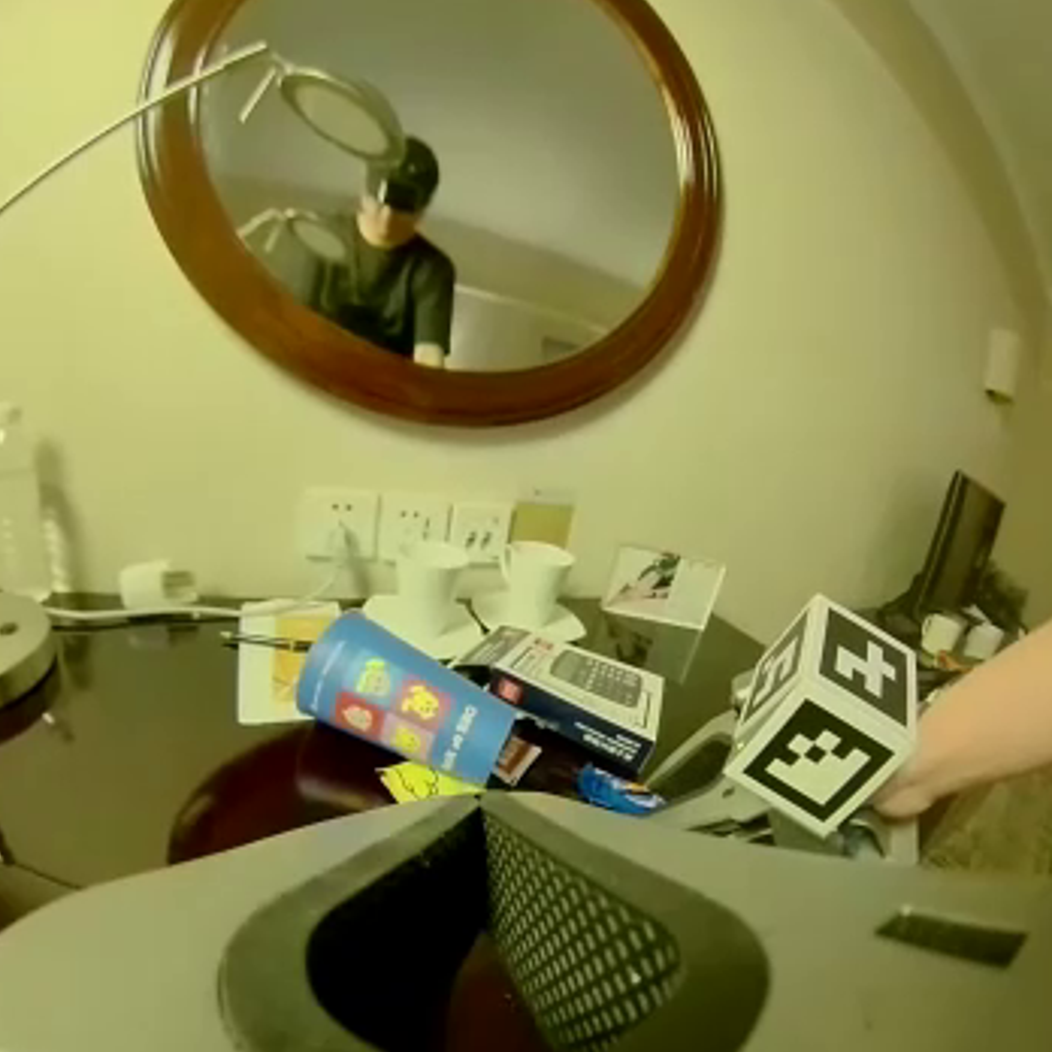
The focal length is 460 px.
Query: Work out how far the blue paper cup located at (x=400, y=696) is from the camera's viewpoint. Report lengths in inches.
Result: 12.3
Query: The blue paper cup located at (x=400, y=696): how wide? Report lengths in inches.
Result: 2.9
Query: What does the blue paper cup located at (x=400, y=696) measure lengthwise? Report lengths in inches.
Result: 6.1
